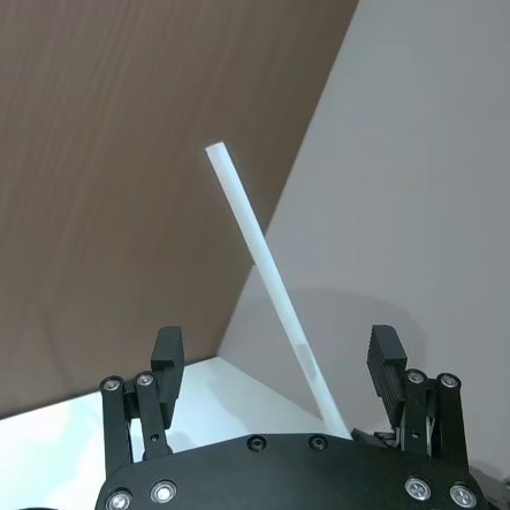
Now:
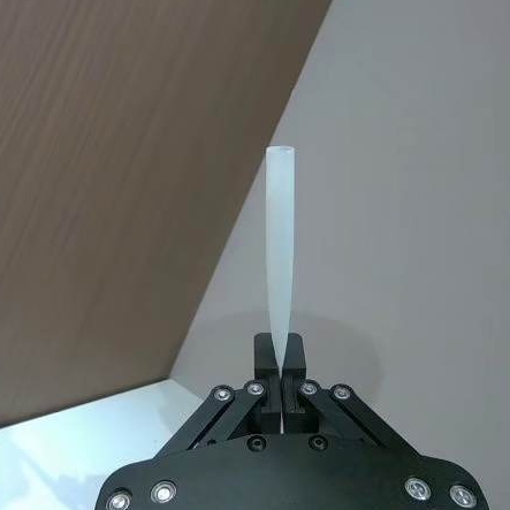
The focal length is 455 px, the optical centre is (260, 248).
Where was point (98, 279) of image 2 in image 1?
[151, 261]
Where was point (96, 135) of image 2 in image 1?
[147, 126]
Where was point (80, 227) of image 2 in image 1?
[134, 213]
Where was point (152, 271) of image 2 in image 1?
[200, 253]
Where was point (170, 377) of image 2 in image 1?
[218, 354]
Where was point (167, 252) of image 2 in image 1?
[213, 235]
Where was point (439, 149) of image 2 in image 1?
[480, 124]
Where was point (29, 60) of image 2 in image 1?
[88, 61]
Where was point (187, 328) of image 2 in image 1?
[232, 308]
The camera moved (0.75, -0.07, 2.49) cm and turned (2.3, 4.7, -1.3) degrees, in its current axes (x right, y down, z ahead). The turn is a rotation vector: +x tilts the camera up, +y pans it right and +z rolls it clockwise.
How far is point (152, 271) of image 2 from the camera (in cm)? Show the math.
Match in image 1: (200, 253)
Lens distortion: small
With the camera's turn undone = (200, 253) rotated by (-2.3, -4.7, 1.3) degrees = (161, 270)
Disparity in x = 161 − 152 = 9 px, too small to triangulate
Estimated depth ≈ 65.8 cm
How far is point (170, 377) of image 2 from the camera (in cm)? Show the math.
Match in image 1: (218, 354)
Lens distortion: small
With the camera's turn undone = (218, 354) rotated by (-2.3, -4.7, 1.3) degrees = (177, 373)
Disparity in x = 177 − 170 = 7 px, too small to triangulate
Estimated depth ≈ 83.8 cm
